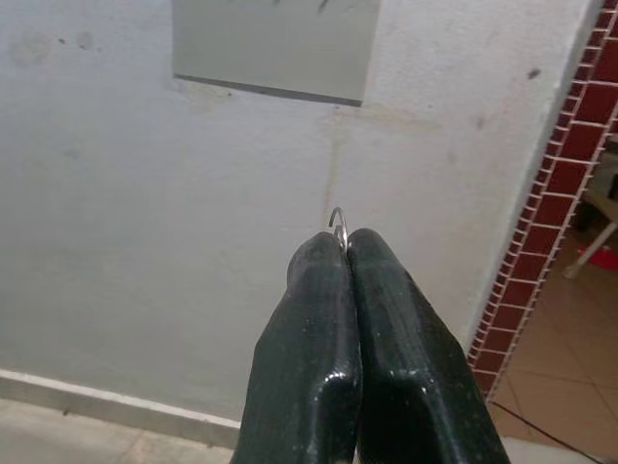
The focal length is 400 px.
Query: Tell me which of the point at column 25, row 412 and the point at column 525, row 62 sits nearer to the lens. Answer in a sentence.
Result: Weighing the point at column 25, row 412 against the point at column 525, row 62 for camera distance, the nearer is the point at column 525, row 62.
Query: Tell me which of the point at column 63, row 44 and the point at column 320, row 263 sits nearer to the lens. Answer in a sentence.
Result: Weighing the point at column 63, row 44 against the point at column 320, row 263 for camera distance, the nearer is the point at column 320, row 263.
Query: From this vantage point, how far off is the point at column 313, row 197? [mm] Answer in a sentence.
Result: The depth of the point at column 313, row 197 is 673 mm.
